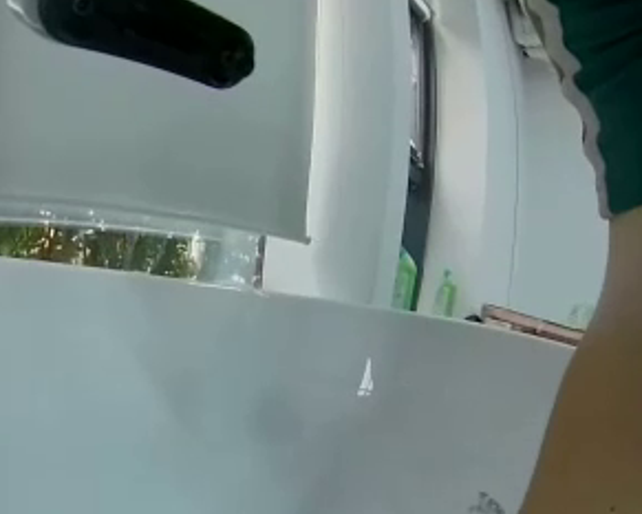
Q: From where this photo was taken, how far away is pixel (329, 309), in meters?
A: Maybe 0.376 m.
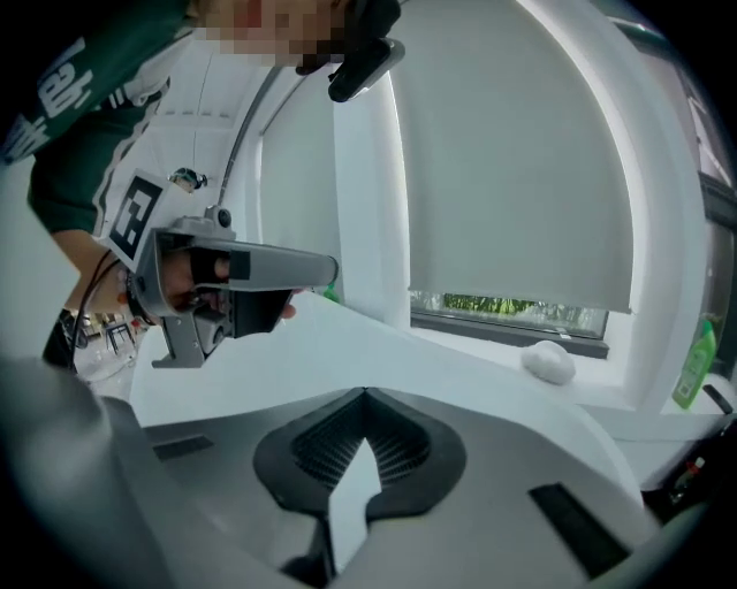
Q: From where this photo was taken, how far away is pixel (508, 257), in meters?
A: Maybe 0.417 m.
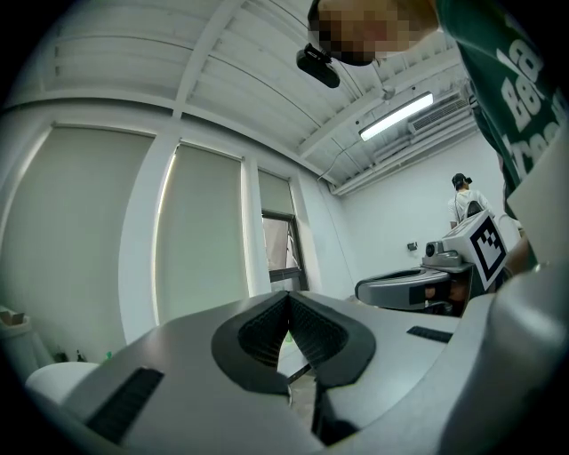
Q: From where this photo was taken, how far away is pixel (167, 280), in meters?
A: Maybe 0.694 m.
